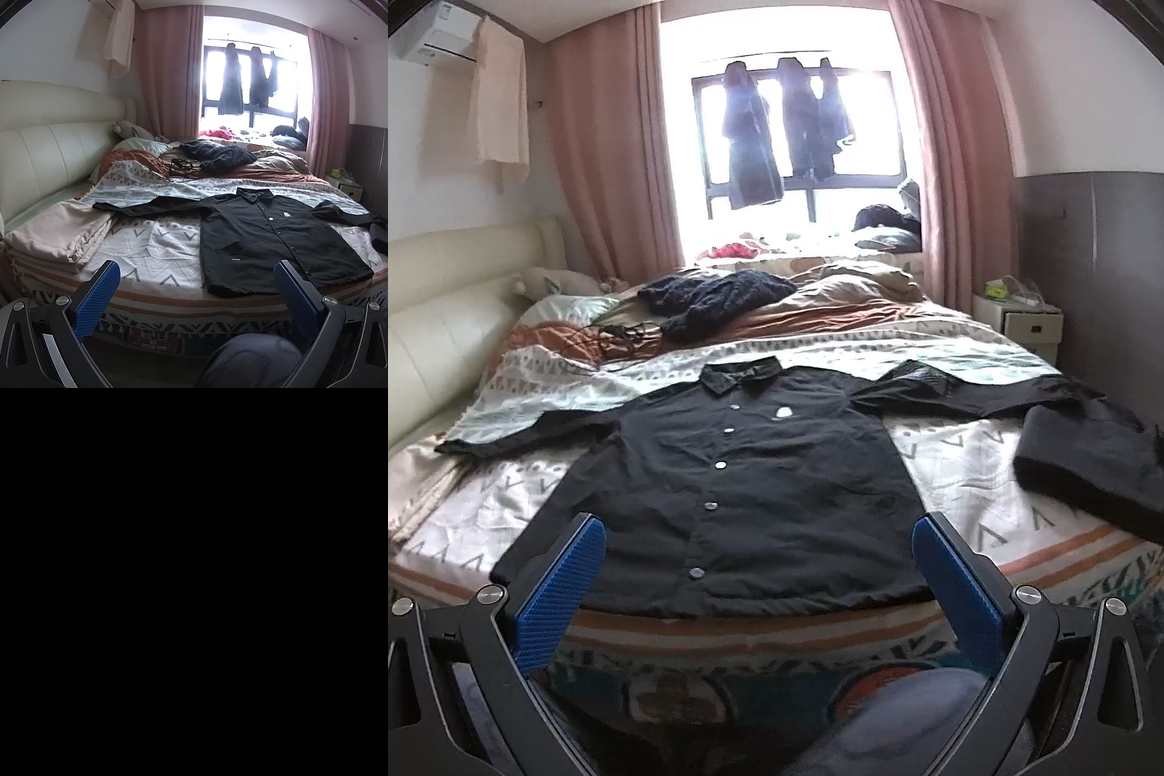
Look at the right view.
<question>In terms of distance to the camera, which is greater: the nightstand at 1022,323 or the surface at 696,590? Tell me briefly.</question>
<answer>It's the nightstand at 1022,323.</answer>
<question>In terms of distance to the camera, which is greater: the surface at 665,217 or the surface at 639,502? Tell me briefly.</question>
<answer>It's the surface at 665,217.</answer>
<question>In terms of distance to the camera, which is greater: the surface at 786,308 or the surface at 882,206? Tell me briefly.</question>
<answer>It's the surface at 882,206.</answer>
<question>If I'm looking through this camera, how far away is the surface at 713,274? Tell me briefly.</question>
<answer>I'd estimate 1.71 metres.</answer>
<question>What distance is the surface at 504,207 from the camera at? Tell me briefly.</question>
<answer>1.36 metres, roughly.</answer>
